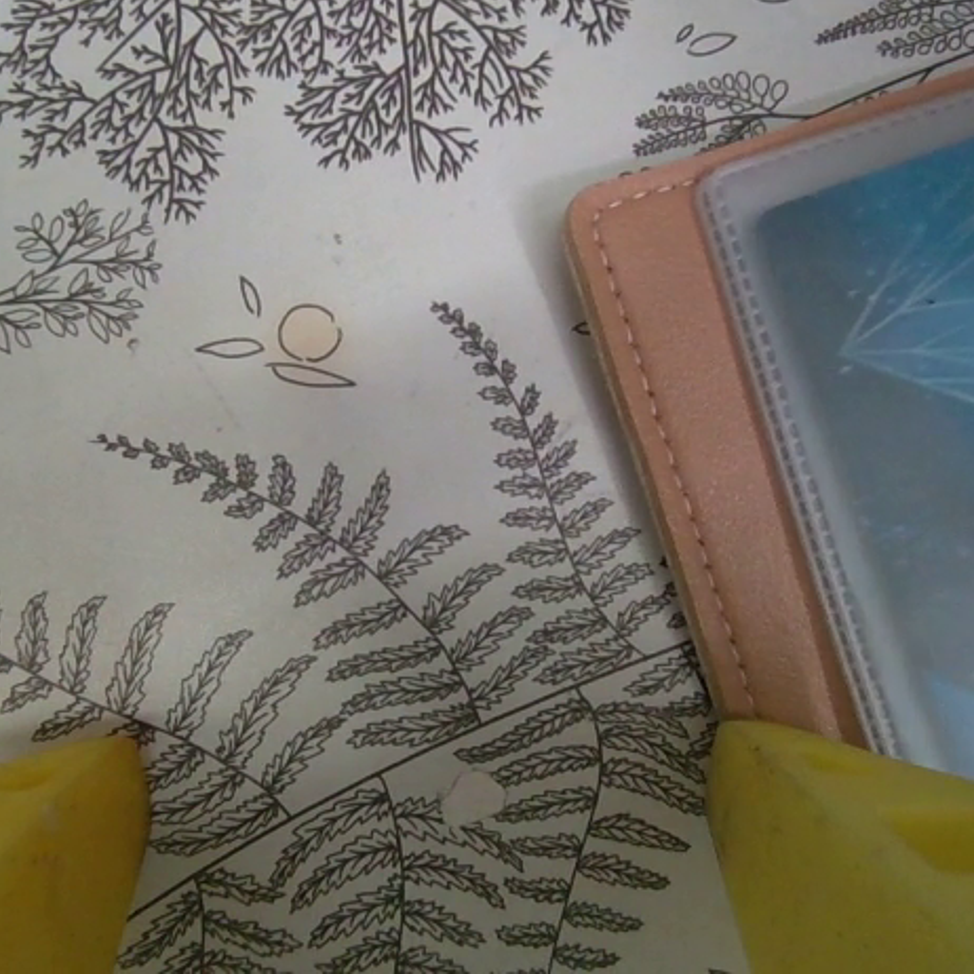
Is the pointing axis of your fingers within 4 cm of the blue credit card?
no
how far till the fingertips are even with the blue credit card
2.1 cm
